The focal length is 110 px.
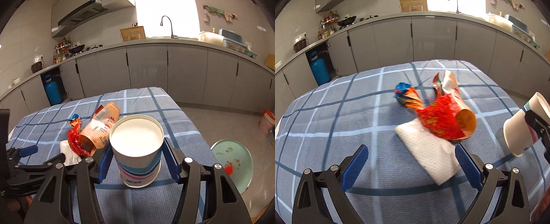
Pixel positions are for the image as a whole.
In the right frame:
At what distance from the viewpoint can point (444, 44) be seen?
897mm

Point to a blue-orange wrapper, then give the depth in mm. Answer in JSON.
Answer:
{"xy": [406, 94], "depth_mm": 198}

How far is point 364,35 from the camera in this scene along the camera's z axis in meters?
0.957

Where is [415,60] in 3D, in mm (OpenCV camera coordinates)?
(36, -557, 1097)

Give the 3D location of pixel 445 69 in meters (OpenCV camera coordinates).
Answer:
(0.110, -0.140, 0.335)

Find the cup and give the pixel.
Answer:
[522,129]

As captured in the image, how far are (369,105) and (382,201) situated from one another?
0.607 ft

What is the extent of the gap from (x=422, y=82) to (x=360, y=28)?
1238mm

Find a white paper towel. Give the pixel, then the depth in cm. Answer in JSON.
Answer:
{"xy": [430, 154], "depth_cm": 13.7}

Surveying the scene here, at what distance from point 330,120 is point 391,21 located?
1.111 m

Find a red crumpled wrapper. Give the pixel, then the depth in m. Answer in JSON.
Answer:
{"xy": [438, 119], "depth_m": 0.138}

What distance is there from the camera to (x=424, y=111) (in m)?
0.161

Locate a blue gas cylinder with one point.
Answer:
(318, 69)

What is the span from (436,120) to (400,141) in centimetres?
6.5

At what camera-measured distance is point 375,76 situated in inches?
12.46

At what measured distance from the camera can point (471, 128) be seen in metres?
0.154

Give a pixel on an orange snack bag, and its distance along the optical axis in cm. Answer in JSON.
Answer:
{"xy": [458, 111], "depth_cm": 13.4}

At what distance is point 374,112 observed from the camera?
20.9 cm

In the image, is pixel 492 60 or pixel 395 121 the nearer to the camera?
pixel 395 121

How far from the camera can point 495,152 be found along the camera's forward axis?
0.457 feet

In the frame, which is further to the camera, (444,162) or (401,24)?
(401,24)

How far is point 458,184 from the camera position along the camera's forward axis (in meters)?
0.115

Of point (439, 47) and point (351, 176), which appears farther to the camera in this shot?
point (439, 47)
